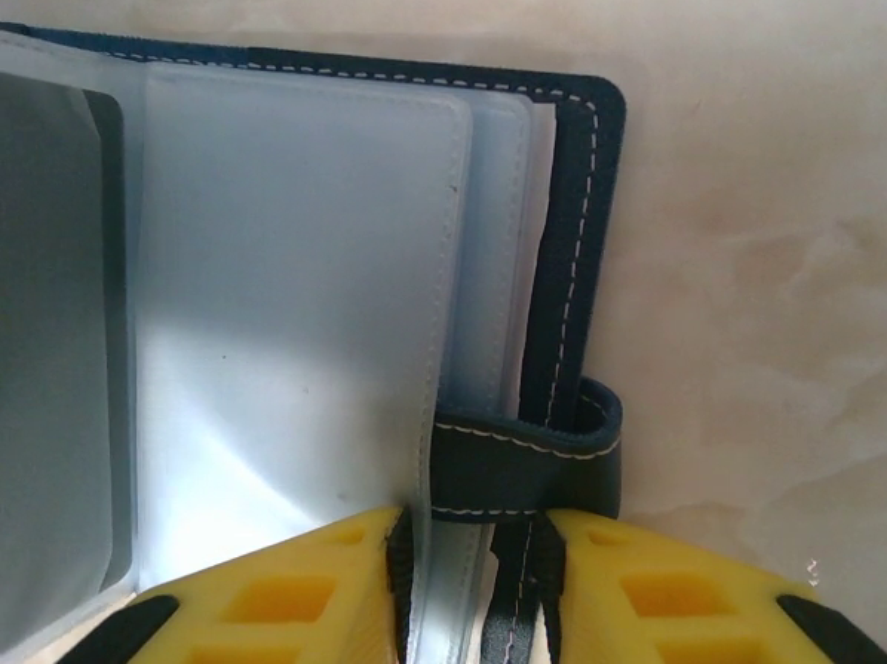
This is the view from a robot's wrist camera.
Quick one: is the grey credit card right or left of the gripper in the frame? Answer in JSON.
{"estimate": "left"}
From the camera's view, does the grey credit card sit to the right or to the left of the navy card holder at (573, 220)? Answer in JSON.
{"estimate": "left"}
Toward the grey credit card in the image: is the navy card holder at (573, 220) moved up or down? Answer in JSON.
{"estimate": "down"}
